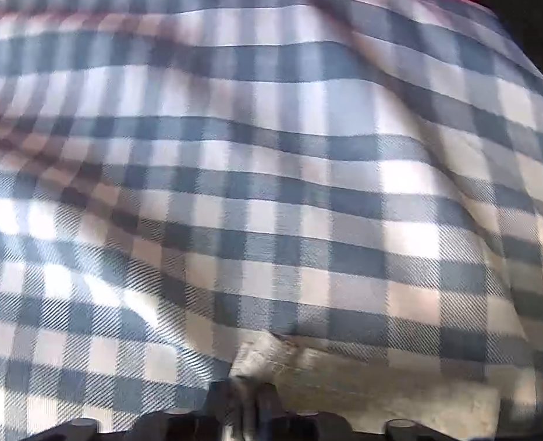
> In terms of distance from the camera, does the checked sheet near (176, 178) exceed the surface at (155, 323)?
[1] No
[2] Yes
2
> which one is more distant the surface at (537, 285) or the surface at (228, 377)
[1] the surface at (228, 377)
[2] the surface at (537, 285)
2
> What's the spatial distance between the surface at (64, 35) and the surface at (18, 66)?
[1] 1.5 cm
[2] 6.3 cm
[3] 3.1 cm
3
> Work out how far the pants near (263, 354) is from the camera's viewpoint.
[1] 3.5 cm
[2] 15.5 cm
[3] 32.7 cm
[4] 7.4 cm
2
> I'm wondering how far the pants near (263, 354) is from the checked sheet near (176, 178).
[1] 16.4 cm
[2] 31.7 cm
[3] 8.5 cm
3
